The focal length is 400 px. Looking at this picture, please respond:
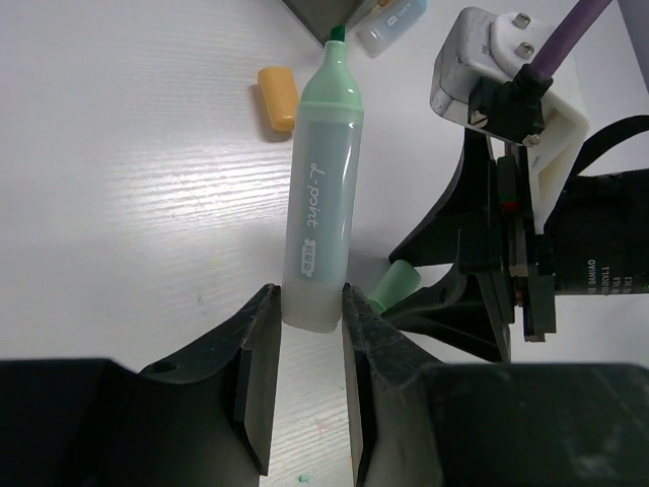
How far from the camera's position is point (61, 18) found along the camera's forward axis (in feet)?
0.708

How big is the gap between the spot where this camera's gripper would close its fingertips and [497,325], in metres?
0.097

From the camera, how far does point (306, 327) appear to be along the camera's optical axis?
138 mm

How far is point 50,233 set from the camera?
193 mm

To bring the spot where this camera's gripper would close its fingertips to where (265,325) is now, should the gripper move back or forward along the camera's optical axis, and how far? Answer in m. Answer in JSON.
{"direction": "back", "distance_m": 0.044}

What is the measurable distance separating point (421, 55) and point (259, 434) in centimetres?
35.0

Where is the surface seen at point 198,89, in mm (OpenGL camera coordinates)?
(-80, 99, -245)

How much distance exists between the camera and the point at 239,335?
95 millimetres

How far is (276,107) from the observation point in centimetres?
25.1

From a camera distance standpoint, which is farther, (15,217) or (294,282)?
(15,217)

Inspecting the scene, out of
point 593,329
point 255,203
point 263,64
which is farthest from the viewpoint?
point 593,329

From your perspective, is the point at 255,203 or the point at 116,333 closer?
the point at 116,333

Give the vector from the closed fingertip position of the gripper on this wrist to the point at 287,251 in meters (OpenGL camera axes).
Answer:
(-0.008, 0.016, 0.012)

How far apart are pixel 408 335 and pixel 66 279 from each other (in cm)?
21.0

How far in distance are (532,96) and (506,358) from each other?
143 millimetres

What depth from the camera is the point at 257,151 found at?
25.5 centimetres

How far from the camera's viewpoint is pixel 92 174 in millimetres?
208

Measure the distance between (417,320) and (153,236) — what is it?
15.6 cm

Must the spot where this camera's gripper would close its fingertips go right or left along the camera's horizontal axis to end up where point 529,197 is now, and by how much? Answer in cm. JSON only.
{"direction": "right", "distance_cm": 8.6}

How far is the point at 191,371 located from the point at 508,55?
12.9 centimetres

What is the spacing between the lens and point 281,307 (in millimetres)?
137

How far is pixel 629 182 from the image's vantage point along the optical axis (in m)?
0.165

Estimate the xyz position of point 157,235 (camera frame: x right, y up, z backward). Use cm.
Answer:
(-9.3, 0.7, -21.7)

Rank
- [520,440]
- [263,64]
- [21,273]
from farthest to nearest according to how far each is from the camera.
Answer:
[263,64], [21,273], [520,440]

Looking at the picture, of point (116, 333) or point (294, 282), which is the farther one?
point (116, 333)

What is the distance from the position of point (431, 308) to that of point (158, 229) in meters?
0.155

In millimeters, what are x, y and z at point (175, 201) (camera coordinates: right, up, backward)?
(-86, 27, -225)
